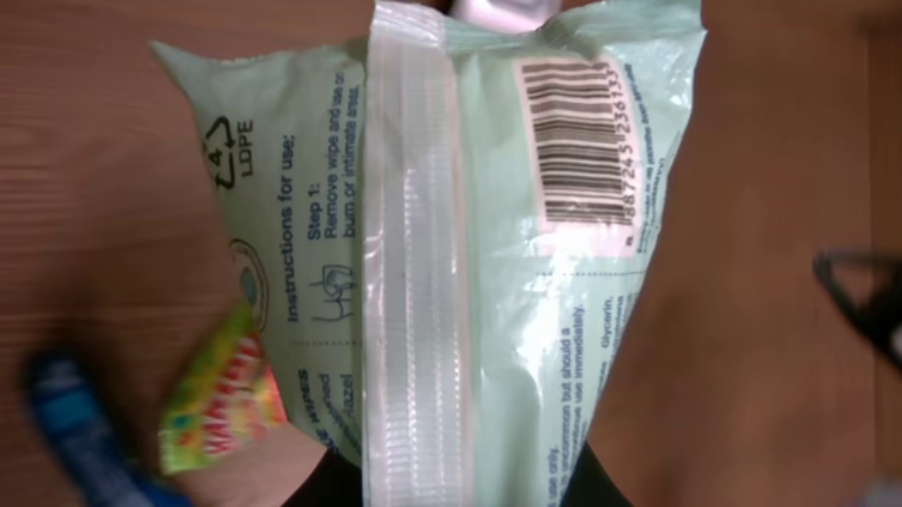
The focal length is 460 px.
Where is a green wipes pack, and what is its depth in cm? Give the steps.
Position in the image: (527, 124)
Edge pixels: (365, 253), (651, 253)
Size in the image = 651 - 365 = 286 px
Physical size ≈ 4.5 cm
Depth = focal length · physical size / size in the image = 460 · 4.5 / 286 = 7.2 cm
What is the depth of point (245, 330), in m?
0.33
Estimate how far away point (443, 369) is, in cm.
6.3
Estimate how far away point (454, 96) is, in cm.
7.1
